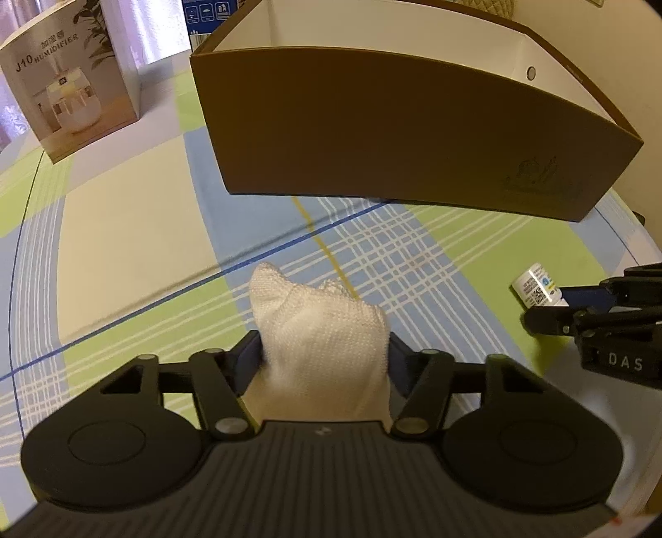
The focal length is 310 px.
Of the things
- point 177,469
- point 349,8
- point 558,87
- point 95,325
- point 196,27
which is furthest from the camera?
point 196,27

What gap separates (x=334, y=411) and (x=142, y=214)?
209 millimetres

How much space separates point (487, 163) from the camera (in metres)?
0.185

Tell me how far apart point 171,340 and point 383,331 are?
131 mm

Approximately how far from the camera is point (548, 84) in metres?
0.246

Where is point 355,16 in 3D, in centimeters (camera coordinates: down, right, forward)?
(-29.6, 3.9, 28.1)

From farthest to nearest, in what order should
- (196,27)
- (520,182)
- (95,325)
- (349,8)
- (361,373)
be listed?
(196,27), (349,8), (520,182), (95,325), (361,373)

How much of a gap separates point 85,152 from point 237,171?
23.7cm

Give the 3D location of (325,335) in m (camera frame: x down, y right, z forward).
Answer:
(0.029, 0.001, 0.122)

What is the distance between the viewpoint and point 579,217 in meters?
0.222

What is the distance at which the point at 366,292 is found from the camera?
0.637 ft

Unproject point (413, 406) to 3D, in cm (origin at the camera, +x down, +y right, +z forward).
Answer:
(3.5, 2.2, 6.7)

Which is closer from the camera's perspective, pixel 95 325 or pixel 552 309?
pixel 552 309

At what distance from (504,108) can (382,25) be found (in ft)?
0.813

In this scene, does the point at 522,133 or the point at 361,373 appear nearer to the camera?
the point at 361,373

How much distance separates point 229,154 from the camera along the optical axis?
0.634 ft

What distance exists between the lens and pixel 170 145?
0.263 metres

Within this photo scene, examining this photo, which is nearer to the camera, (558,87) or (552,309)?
(552,309)

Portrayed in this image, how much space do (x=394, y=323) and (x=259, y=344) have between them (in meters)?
0.089

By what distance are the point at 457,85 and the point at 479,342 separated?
15.6 centimetres

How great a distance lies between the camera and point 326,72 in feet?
0.459

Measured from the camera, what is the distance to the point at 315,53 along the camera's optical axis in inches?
5.10

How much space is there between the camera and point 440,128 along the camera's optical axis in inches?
6.52
